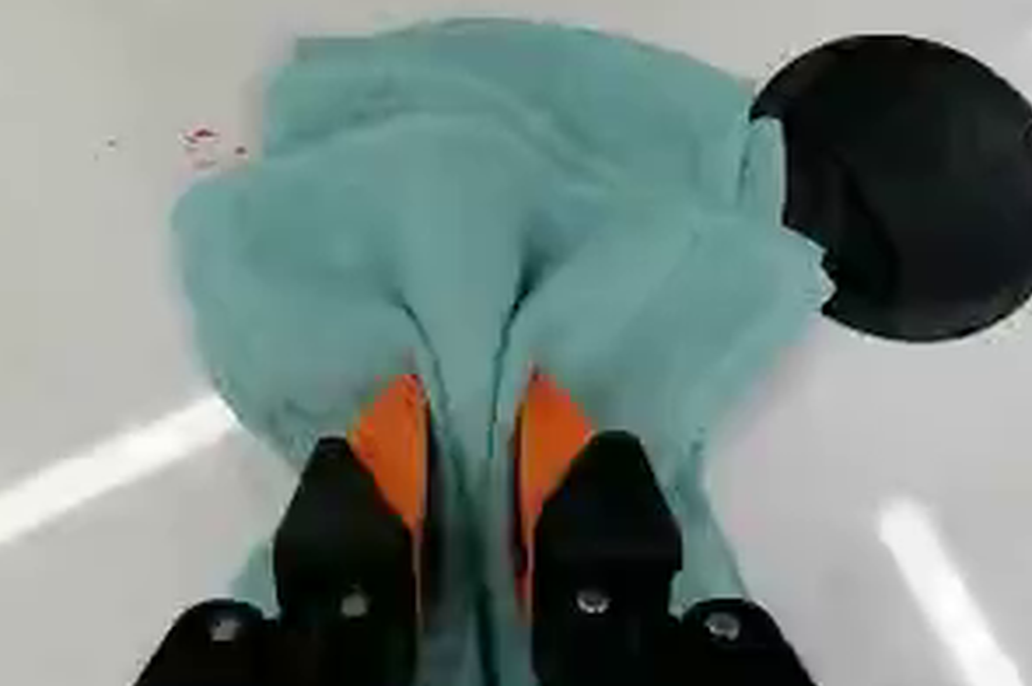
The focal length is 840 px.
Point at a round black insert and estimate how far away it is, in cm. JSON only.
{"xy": [925, 166], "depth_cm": 23.0}
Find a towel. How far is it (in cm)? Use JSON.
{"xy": [481, 201], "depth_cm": 18.5}
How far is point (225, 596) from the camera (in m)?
0.21
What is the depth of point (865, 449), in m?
0.21
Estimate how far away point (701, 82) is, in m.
0.21
